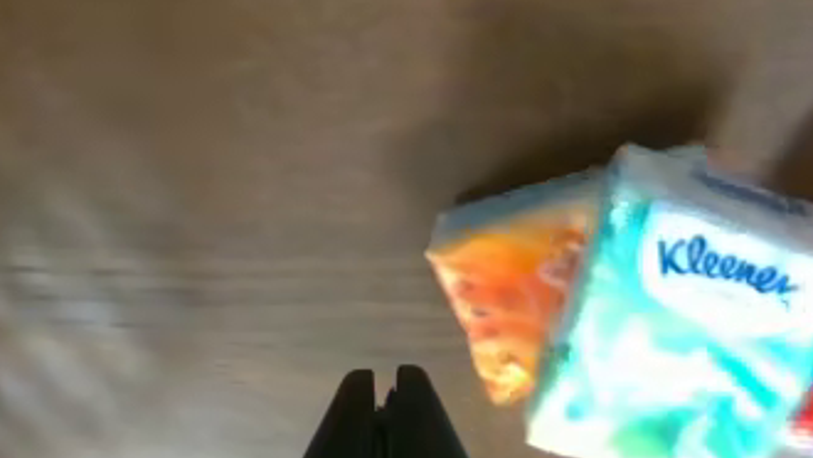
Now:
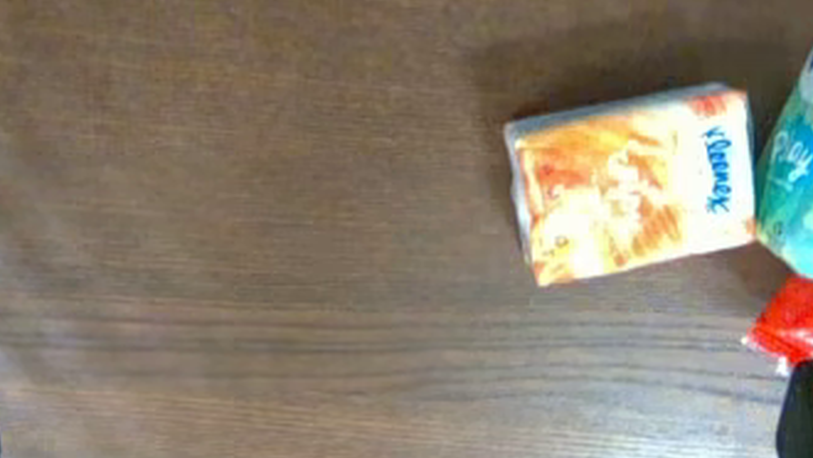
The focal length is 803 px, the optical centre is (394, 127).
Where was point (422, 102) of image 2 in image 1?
[270, 12]
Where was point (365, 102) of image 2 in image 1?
[207, 20]
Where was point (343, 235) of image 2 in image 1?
[218, 175]
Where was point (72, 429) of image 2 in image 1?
[16, 376]
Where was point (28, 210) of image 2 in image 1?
out of view
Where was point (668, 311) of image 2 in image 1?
hidden
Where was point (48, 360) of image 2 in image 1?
out of view
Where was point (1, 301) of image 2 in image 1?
out of view
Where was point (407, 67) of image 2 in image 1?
out of view
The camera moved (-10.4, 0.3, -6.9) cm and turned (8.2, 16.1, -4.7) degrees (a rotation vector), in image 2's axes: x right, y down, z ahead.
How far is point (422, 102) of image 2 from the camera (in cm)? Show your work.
Match in image 1: (270, 12)
Lens distortion: small
With the camera's turn undone = (270, 12) rotated by (-8.2, -16.1, 4.7) degrees = (31, 103)
Shift in x = 31 - 422 = -391 px
Pixels from centre = 31 - 394 = -363 px
Depth = (focal length × move right - pixels from centre × move ahead) / shift = (803 × (-10.4) - (-363) × (-6.9)) / (-391) = (-8351.2 - 2504.7) / (-391) = -10855.9 / (-391) = 27.8 cm
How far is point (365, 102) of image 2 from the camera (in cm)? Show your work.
Match in image 1: (207, 20)
Lens distortion: small
With the camera's turn undone = (207, 20) rotated by (-8.2, -16.1, 4.7) degrees = (-45, 104)
Shift in x = -45 - 365 = -410 px
Pixels from centre = -45 - 394 = -439 px
Depth = (focal length × move right - pixels from centre × move ahead) / shift = (803 × (-10.4) - (-439) × (-6.9)) / (-410) = (-8351.2 - 3029.1) / (-410) = -11380.3 / (-410) = 27.8 cm
